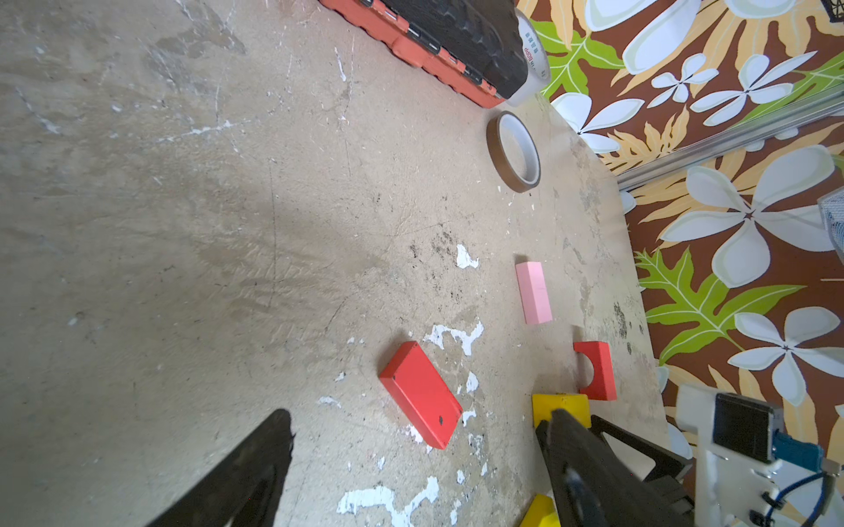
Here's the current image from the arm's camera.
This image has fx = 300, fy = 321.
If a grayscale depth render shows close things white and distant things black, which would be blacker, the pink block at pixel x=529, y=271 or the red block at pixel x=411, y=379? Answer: the pink block
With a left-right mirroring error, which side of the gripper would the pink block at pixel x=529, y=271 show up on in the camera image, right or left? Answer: left
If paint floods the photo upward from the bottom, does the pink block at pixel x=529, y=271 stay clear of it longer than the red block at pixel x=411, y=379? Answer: yes
